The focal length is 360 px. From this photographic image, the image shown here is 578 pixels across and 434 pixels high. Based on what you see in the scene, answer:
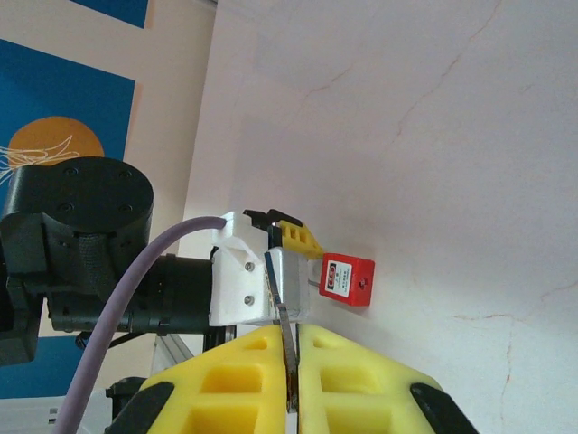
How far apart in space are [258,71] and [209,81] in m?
0.231

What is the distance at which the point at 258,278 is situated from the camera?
203 mm

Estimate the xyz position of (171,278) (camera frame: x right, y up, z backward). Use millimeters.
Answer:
(-79, -42, -242)

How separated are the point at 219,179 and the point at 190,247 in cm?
16.4

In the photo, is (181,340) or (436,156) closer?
(436,156)

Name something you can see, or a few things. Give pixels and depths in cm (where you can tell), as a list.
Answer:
- padlock (348, 278): 29.3 cm
- key (280, 303)

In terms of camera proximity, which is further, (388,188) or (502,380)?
(388,188)

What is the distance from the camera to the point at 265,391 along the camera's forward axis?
0.062 metres

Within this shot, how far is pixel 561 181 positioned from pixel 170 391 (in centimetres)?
22.1

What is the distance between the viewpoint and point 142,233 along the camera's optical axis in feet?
0.636

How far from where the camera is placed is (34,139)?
0.646 m

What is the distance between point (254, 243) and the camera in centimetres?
20.4

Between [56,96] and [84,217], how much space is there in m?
0.628

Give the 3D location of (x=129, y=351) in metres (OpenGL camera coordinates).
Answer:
(-0.347, -0.295, -0.775)

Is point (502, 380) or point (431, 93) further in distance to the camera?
point (431, 93)

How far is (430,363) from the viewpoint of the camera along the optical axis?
0.243 m

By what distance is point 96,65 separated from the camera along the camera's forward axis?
0.684 m

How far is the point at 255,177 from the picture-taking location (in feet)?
1.640
